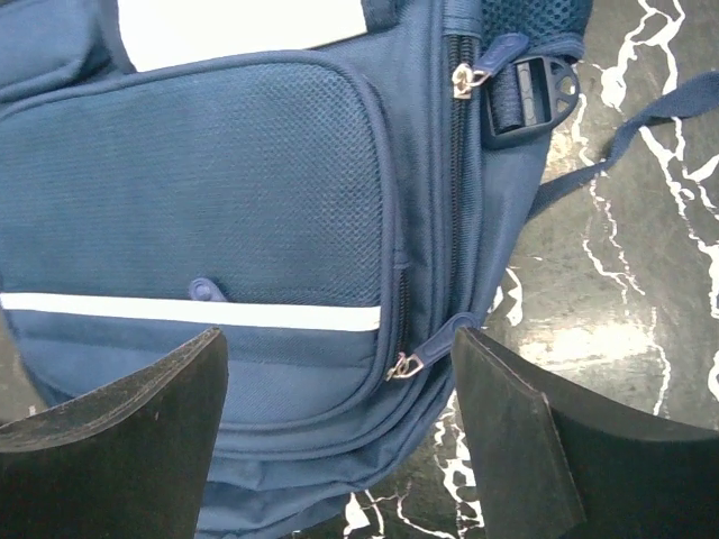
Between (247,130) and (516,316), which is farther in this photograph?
(516,316)

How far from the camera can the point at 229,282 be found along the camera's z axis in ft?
0.680

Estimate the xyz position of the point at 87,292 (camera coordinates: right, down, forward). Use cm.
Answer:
(-13.8, 1.2, 24.2)

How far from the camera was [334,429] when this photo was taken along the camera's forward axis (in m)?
0.218

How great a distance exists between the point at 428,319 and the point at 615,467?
142 millimetres

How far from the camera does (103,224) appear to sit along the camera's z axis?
0.228 metres

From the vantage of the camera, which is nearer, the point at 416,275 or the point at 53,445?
the point at 53,445

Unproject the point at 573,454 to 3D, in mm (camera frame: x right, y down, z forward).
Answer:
(31, 27, 72)

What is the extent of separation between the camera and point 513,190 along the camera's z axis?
0.210 metres

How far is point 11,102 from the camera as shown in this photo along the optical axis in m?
0.242

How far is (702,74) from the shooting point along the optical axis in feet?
0.831

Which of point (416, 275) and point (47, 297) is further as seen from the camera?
point (47, 297)

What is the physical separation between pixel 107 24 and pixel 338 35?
0.358ft

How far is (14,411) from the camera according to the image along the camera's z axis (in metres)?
0.382

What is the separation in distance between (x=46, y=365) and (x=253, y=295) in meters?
0.153

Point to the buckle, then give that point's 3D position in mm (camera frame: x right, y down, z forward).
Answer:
[533,90], at (70, -72, 198)

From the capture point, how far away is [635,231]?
0.268m

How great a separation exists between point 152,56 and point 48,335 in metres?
0.163
